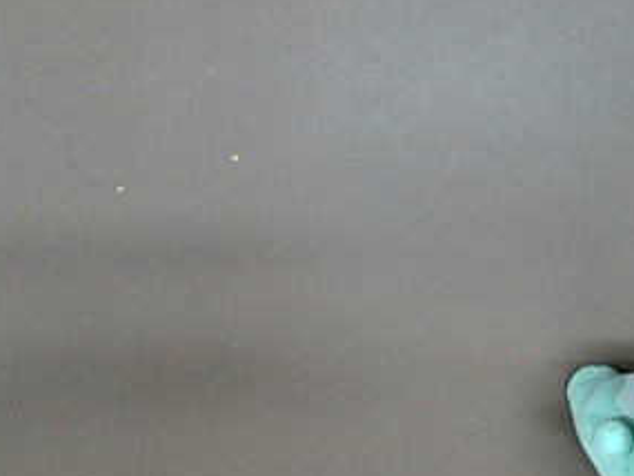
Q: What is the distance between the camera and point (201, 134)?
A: 0.601 m
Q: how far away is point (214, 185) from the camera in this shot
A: 0.605 m
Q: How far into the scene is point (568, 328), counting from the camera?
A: 0.616 m
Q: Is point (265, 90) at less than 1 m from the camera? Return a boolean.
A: True
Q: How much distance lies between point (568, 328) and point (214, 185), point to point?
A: 0.272 m
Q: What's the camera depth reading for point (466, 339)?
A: 0.617 m
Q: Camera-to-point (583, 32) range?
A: 0.591 m
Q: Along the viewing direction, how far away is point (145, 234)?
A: 0.609 m
